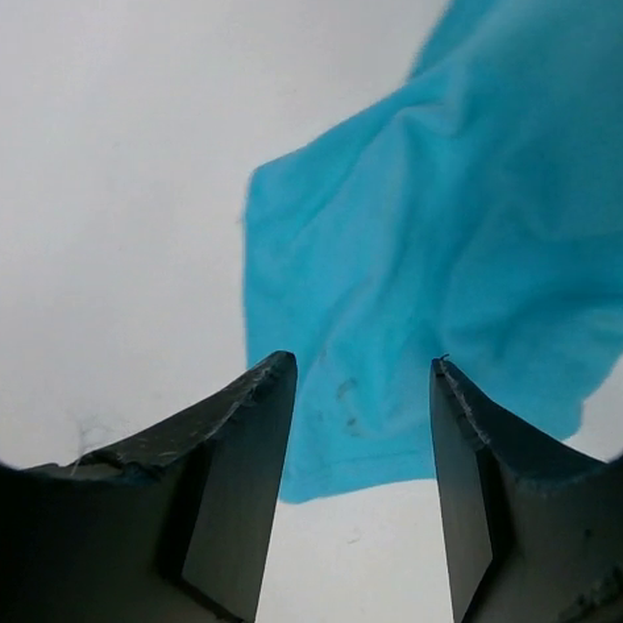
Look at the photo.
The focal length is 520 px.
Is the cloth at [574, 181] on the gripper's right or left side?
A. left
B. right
B
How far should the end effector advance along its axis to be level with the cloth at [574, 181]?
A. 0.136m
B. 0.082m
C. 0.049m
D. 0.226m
A
